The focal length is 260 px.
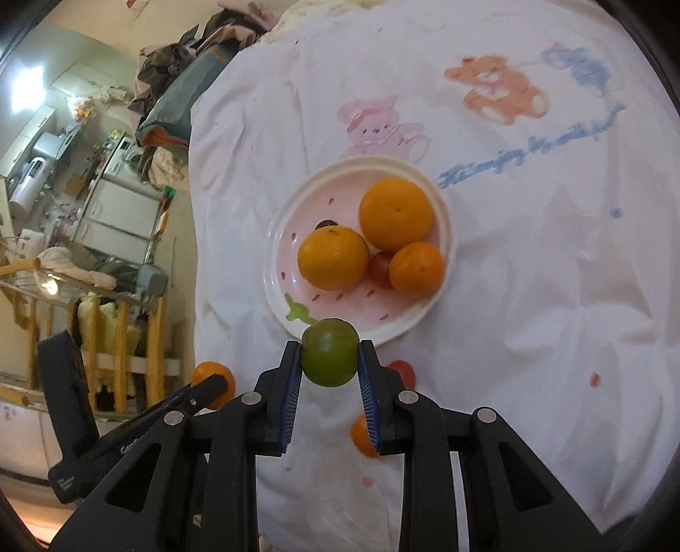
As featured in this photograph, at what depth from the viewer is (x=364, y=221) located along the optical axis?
21.3 centimetres

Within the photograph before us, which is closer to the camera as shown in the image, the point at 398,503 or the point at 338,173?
the point at 398,503

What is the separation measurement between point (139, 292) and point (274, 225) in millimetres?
2218

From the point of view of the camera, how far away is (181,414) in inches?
2.57

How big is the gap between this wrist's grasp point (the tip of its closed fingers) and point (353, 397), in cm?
11.0

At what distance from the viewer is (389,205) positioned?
7.72 inches

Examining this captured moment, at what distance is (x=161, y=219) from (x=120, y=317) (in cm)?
124.8

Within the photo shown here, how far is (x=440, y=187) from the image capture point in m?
0.22

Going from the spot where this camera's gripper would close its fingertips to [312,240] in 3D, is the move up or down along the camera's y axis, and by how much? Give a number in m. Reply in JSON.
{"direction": "up", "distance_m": 0.073}

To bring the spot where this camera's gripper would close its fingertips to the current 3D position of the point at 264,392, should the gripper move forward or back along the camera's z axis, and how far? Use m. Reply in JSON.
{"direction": "back", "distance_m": 0.045}

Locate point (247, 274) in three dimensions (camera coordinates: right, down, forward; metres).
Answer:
(-0.104, -0.011, 0.322)

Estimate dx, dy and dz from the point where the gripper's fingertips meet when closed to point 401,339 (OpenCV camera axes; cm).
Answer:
(5.9, 1.1, 8.1)

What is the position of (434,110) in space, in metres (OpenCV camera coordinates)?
(0.122, -0.200, 0.238)

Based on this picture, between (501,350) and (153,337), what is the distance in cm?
157.8

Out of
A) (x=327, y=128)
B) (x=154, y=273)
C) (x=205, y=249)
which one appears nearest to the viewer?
(x=327, y=128)

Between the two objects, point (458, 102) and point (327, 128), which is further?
point (327, 128)

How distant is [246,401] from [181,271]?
1755 mm

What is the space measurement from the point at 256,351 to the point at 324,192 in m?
0.20

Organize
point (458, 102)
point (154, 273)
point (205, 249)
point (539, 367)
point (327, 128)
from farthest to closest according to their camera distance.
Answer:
point (154, 273) > point (205, 249) > point (327, 128) > point (458, 102) > point (539, 367)

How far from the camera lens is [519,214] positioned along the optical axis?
0.552 ft

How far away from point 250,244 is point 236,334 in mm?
120

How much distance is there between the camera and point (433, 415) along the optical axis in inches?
2.57

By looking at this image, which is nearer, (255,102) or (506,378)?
(506,378)

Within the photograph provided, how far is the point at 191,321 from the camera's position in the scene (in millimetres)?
1327

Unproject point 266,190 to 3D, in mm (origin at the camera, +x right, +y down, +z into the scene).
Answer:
(-89, -129, 345)

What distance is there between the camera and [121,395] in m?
1.05

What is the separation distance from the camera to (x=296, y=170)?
0.33 m
